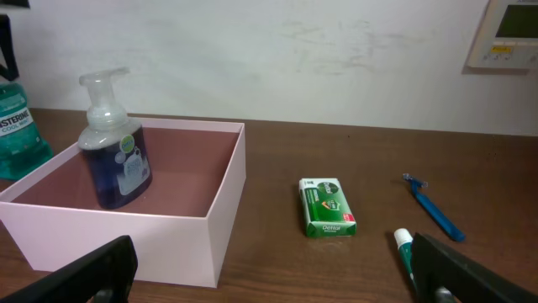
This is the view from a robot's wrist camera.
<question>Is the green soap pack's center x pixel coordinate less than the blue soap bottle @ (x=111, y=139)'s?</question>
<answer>No</answer>
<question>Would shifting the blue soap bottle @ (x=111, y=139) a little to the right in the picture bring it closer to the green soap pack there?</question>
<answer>Yes</answer>
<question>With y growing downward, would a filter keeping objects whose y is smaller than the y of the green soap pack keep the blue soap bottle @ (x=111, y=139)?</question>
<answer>Yes</answer>
